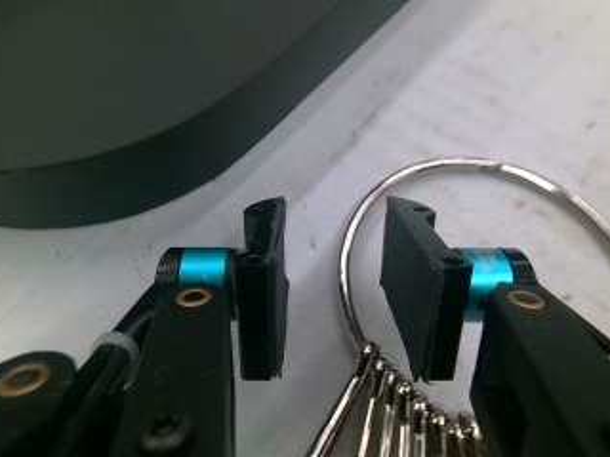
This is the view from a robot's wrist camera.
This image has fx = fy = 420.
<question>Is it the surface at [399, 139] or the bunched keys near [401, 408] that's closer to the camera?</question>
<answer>The bunched keys near [401, 408].</answer>
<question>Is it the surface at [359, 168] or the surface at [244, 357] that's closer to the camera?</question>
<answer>The surface at [244, 357].</answer>
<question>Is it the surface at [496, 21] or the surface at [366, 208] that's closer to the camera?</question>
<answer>The surface at [366, 208].</answer>
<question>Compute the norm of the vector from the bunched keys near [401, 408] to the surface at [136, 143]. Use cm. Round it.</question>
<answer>9 centimeters.</answer>
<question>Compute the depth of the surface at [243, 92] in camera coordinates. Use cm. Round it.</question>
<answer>11 centimeters.</answer>
